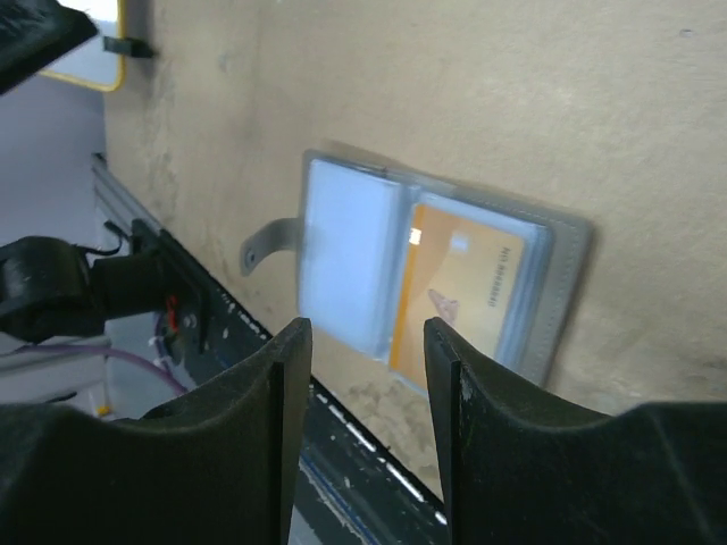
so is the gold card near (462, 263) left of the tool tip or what no
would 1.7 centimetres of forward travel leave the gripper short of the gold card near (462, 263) yes
